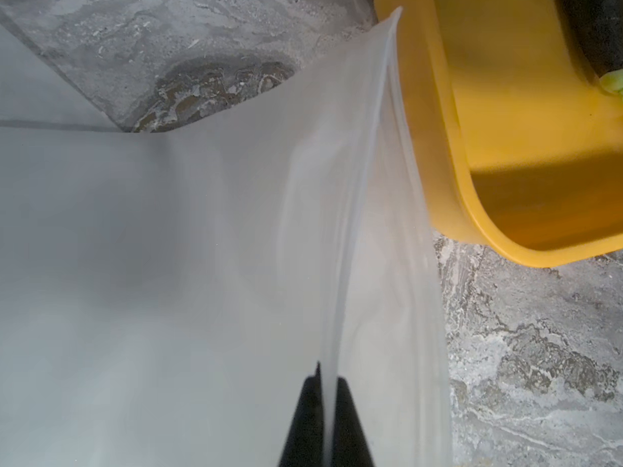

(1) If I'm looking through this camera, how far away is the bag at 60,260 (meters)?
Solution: 0.169 m
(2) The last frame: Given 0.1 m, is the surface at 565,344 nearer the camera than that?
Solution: No
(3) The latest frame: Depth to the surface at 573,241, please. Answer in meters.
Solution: 0.178 m
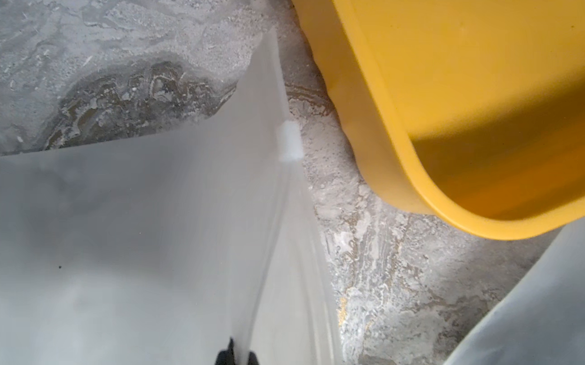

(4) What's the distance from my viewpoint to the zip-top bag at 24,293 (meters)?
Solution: 0.146 m
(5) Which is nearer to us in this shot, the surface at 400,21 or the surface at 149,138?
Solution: The surface at 149,138
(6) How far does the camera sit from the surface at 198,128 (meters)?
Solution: 0.185 m
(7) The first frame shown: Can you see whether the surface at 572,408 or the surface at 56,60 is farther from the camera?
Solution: The surface at 572,408
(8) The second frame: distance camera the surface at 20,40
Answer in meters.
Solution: 0.162 m
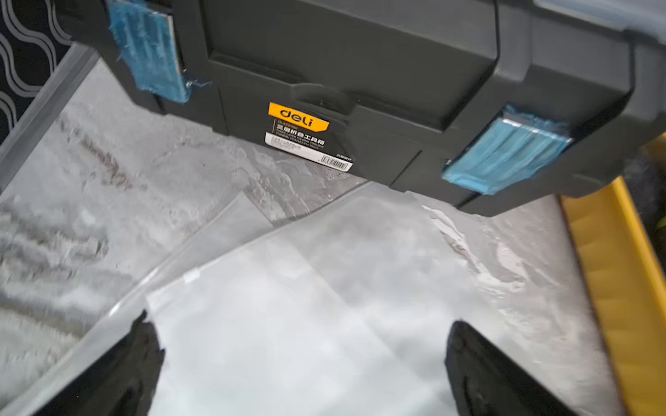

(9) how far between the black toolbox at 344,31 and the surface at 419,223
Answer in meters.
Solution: 0.191 m
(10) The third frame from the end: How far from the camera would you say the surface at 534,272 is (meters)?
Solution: 0.250 m
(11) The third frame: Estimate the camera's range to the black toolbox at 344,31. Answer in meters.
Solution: 0.156 m
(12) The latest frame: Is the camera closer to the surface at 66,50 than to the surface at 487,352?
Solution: No
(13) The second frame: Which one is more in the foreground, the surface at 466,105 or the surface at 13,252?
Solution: The surface at 13,252
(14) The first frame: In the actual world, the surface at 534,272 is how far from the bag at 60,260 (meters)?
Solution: 0.300 m
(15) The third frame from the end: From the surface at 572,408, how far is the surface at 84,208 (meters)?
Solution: 0.346 m
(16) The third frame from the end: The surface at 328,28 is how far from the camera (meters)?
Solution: 0.211 m
